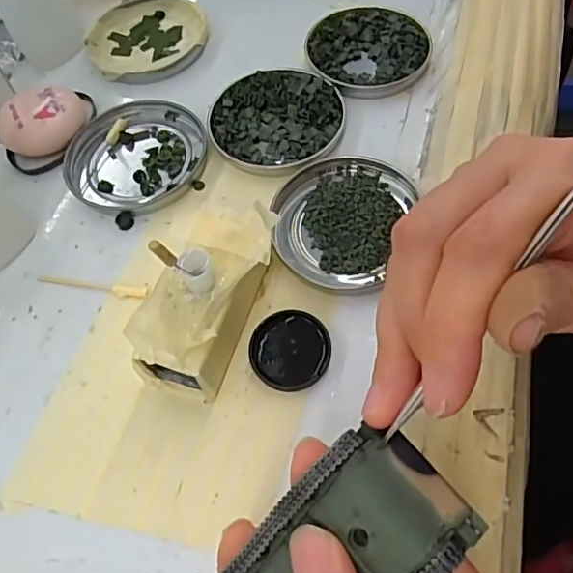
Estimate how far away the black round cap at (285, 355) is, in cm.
25.2
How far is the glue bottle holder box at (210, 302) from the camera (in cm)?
24.7
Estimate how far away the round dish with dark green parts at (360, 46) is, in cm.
35.9
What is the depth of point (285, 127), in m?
0.325
